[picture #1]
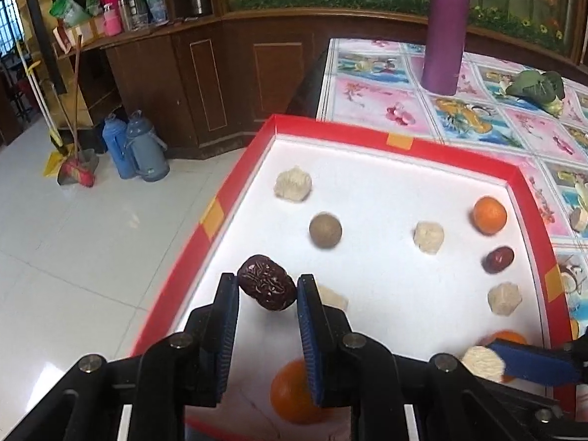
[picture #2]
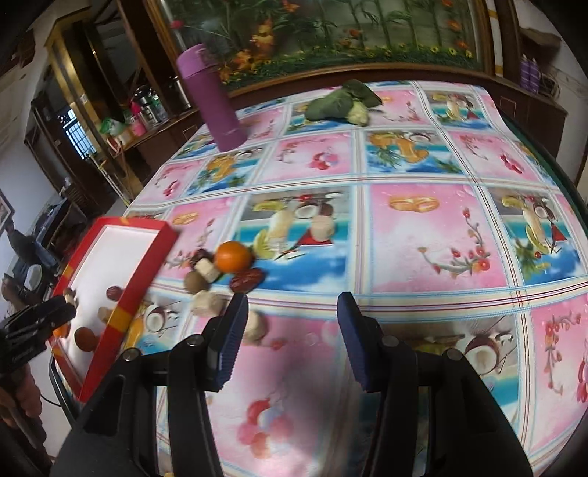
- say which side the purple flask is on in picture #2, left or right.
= left
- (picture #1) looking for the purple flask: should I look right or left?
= right
